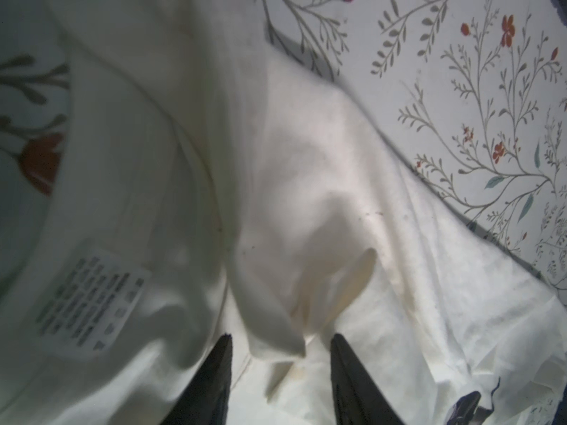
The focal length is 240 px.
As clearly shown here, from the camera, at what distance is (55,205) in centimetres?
7.1

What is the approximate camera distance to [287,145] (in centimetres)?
10.1

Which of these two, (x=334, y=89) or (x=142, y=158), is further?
(x=334, y=89)

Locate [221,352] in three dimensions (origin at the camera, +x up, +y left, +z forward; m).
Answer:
(-0.045, 0.021, 0.082)

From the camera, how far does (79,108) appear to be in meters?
0.07

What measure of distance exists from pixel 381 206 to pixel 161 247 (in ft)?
0.35

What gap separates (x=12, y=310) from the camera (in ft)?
0.23

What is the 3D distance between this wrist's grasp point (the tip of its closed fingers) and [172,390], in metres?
0.05

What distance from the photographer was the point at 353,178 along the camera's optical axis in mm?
119

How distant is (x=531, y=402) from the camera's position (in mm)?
355

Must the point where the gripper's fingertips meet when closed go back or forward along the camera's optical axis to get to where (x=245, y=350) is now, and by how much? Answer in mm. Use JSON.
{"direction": "forward", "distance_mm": 18}

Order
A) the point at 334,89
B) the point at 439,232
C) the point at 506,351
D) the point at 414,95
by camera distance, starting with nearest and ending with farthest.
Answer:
1. the point at 334,89
2. the point at 414,95
3. the point at 439,232
4. the point at 506,351

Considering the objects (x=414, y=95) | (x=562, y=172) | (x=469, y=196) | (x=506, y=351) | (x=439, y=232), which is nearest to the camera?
(x=414, y=95)

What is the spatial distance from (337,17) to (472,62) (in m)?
0.11

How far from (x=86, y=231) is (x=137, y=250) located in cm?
1.6

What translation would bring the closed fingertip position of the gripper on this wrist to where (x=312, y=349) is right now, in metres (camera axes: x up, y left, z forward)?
(-0.009, -0.015, 0.018)

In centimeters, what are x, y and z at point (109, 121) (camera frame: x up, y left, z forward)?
(2.6, 5.4, 7.3)

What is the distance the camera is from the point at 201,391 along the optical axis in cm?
6.7

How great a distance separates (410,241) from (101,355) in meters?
0.15

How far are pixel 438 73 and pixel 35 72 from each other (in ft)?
0.58

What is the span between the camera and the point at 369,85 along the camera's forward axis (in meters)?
0.12

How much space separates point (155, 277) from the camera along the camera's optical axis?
88mm

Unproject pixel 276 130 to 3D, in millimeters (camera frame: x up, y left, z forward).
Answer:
(31, 3, 97)

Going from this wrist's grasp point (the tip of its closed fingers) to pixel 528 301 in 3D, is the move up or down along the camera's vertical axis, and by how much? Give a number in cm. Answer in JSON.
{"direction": "down", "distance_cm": 3.1}

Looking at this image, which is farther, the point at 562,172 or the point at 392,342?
the point at 562,172

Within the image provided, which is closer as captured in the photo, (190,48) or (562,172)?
(190,48)

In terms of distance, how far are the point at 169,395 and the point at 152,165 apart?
0.09 m
